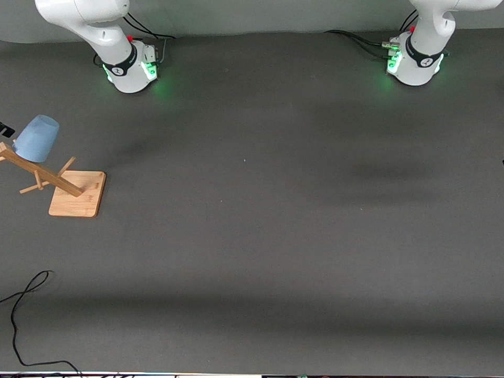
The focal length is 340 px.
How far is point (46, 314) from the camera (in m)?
1.001
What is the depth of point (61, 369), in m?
0.951
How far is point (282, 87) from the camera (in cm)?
124.1
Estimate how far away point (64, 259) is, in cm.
105.6
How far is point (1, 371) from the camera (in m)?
0.953
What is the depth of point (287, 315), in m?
0.979
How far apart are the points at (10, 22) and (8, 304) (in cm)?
103.3
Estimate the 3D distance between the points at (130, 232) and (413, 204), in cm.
89.3
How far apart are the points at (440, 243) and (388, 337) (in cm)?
31.7
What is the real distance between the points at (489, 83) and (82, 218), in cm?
146.6
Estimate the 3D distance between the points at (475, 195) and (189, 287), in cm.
92.9
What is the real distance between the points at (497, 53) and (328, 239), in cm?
95.4
